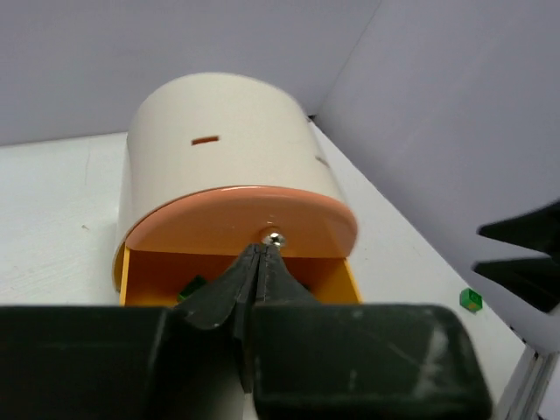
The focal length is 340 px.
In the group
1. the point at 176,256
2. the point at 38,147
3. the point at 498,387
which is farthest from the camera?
the point at 498,387

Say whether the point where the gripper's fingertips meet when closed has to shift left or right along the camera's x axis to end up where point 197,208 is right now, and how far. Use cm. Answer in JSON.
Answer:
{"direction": "left", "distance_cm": 5.0}

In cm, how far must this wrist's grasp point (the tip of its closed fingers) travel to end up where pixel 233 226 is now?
12.5

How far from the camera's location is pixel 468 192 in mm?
712

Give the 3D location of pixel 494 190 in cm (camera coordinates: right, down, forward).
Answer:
(44.0, -4.6, 67.6)

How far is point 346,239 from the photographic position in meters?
0.33

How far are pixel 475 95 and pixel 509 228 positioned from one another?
373 mm

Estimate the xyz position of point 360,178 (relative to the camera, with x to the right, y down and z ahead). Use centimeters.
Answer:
(19.9, -7.9, 79.0)

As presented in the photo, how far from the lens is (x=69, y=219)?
45.4 cm

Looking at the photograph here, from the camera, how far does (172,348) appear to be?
37mm

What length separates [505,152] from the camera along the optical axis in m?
0.65

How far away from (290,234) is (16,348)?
0.27 meters

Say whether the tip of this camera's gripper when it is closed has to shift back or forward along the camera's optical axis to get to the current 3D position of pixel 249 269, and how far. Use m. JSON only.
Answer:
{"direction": "back", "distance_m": 0.039}

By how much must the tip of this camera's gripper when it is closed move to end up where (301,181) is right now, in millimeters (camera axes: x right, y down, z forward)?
(28, -42, 127)

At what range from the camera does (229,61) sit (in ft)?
2.03

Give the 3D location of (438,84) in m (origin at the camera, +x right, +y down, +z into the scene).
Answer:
(0.339, -0.264, 0.697)

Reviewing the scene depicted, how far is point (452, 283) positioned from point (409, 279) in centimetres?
11.3

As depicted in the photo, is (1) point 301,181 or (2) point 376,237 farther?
(2) point 376,237

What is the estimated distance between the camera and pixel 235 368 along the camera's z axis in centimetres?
6.1

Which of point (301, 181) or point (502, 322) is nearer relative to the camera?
point (301, 181)

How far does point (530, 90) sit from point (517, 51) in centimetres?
7.2

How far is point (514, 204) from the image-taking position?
2.161 ft

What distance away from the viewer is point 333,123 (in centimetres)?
90.6

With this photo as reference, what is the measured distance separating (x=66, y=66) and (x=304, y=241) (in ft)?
1.32

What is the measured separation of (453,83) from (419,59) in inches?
3.50

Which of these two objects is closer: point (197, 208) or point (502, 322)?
point (197, 208)

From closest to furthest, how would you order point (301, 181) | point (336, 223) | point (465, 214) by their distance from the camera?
point (301, 181), point (336, 223), point (465, 214)
